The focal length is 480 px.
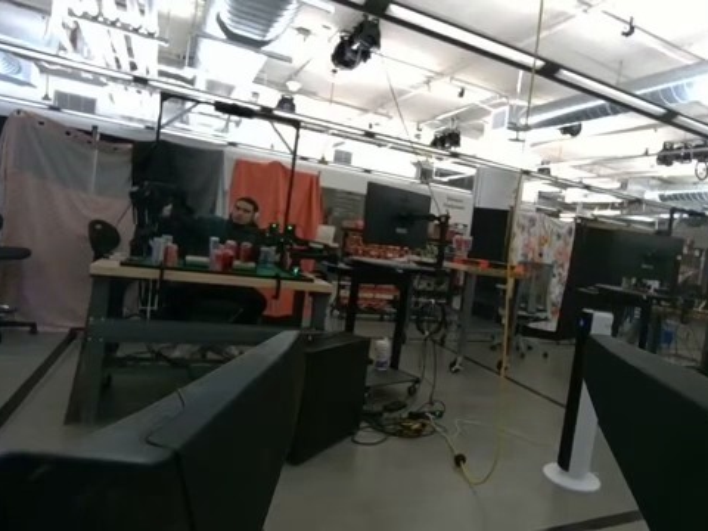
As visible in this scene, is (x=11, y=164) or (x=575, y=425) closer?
(x=575, y=425)

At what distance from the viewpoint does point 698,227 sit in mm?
4585

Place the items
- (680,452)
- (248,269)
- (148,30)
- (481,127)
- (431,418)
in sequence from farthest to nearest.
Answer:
(481,127)
(148,30)
(431,418)
(248,269)
(680,452)

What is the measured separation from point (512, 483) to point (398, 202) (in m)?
1.67

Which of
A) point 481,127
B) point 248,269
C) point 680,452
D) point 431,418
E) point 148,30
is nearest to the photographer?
point 680,452

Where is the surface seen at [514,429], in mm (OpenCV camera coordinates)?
(913, 938, 2629)

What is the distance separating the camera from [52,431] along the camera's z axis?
7.414 ft

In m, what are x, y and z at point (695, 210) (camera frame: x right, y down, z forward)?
(3.578, -0.583, 4.644)

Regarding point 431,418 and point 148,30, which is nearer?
point 431,418

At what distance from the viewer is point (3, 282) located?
3851mm

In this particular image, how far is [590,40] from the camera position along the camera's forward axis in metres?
3.50

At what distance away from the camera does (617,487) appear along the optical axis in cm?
207.0

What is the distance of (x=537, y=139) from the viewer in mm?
4991

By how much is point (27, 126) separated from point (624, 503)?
14.749 feet

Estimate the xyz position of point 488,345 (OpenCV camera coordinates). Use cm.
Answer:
(130.2, 77.3, 448.2)

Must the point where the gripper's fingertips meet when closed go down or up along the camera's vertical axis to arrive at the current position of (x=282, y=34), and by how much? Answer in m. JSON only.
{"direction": "up", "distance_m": 1.610}

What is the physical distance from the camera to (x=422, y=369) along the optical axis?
142.60 inches

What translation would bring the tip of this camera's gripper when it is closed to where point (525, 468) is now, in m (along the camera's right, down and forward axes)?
(0.796, 0.945, 2.074)

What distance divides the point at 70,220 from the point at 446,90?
132.78 inches

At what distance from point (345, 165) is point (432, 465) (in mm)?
3334

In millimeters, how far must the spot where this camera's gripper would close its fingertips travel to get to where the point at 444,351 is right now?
4134

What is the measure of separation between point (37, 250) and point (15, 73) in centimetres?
151.0

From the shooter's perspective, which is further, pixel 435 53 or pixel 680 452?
pixel 435 53

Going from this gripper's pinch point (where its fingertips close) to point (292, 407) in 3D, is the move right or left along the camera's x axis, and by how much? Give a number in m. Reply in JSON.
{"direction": "left", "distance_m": 0.034}

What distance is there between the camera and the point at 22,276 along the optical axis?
12.730 feet

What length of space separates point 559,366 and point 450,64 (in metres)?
2.78

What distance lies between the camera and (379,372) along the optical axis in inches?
128.90
